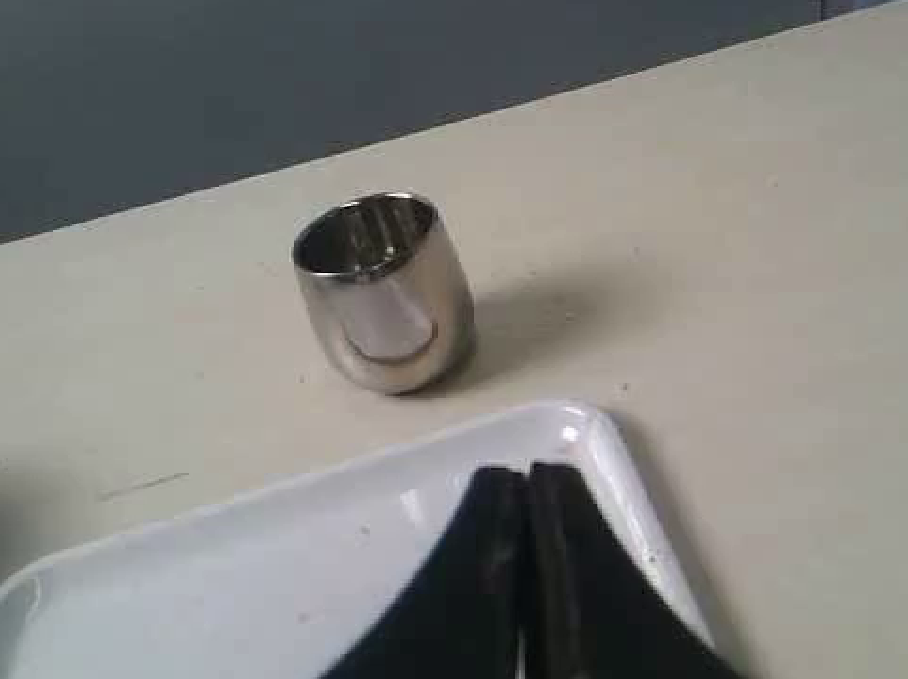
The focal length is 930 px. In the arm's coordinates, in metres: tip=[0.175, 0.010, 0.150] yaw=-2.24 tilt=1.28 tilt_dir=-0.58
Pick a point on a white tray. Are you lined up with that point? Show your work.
White tray: at (140, 647)
Spot straight below the gripper: below the image
Error right in the image ≈ -0.188 m
Error up in the image ≈ 0.112 m
Image right, in the arm's axes = (cos(yaw), sin(yaw)) = (cos(-2.24), sin(-2.24)) = (-0.620, -0.784)
Image up, in the arm's axes = (-sin(yaw), cos(yaw)) = (0.784, -0.620)
Move = error right × image right + error up × image up = -0.188 × (-0.620, -0.784) + 0.112 × (0.784, -0.620) = (0.204, 0.078) m
New position = tip + move = (0.175, 0.010) + (0.204, 0.078) = (0.379, 0.088) m
Length of the move = √(0.204² + 0.078²) = 0.218 m
Lined up (within 0.02 m)? 0.218 ≥ 0.02, so no
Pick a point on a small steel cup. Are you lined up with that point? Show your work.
Small steel cup: at (412, 331)
Spot straight below the gripper: below the image
Error right in the image ≈ -0.088 m
Error up in the image ≈ 0.227 m
Image right, in the arm's axes = (cos(yaw), sin(yaw)) = (cos(-2.24), sin(-2.24)) = (-0.620, -0.784)
Image up, in the arm's axes = (-sin(yaw), cos(yaw)) = (0.784, -0.620)
Move = error right × image right + error up × image up = -0.088 × (-0.620, -0.784) + 0.227 × (0.784, -0.620) = (0.233, -0.072) m
New position = tip + move = (0.175, 0.010) + (0.233, -0.072) = (0.408, -0.062) m
Length of the move = √(0.233² + (-0.072)²) = 0.244 m
Lined up (within 0.02 m)? 0.244 ≥ 0.02, so no
